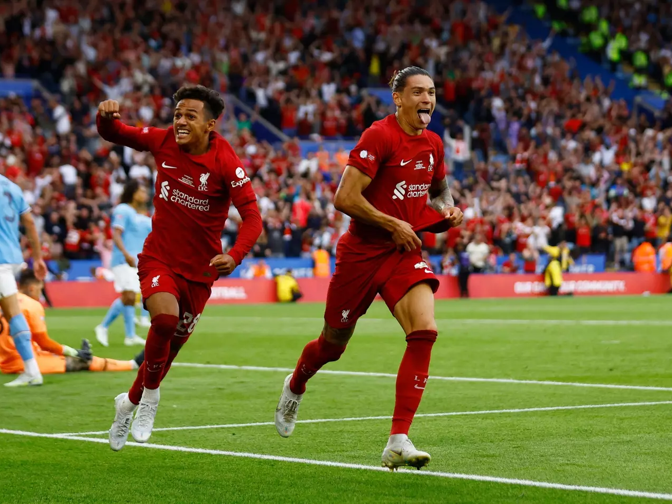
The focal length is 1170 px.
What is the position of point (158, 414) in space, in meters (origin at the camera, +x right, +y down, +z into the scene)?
(-1.52, 1.39, 10.00)

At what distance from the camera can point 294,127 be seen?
37955 mm

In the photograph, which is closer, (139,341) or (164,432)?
(164,432)

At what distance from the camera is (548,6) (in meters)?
50.7

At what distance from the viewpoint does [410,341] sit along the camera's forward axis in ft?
24.2

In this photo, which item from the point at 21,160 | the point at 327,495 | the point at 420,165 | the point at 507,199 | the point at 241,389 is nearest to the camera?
the point at 327,495

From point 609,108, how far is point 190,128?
3785cm

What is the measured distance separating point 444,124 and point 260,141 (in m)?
6.84

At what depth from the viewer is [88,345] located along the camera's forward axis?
13.5 m

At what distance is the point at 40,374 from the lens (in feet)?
41.6

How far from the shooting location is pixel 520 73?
44.5 metres

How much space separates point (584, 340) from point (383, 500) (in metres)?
12.0

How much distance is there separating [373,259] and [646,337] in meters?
11.5

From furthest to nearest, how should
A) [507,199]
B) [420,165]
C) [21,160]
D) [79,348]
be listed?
[507,199], [21,160], [79,348], [420,165]

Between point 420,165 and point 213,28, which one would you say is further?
point 213,28

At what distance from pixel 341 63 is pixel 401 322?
3462 centimetres

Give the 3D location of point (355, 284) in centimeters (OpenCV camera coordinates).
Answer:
(13, 21, 774)

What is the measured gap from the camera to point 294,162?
3539 centimetres

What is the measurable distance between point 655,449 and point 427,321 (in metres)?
1.79

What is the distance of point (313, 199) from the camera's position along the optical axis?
3365cm

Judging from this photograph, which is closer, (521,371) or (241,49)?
(521,371)

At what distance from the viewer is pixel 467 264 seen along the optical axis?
33645 mm

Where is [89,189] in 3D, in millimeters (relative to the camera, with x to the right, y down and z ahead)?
(-6412, -1624, 30467)
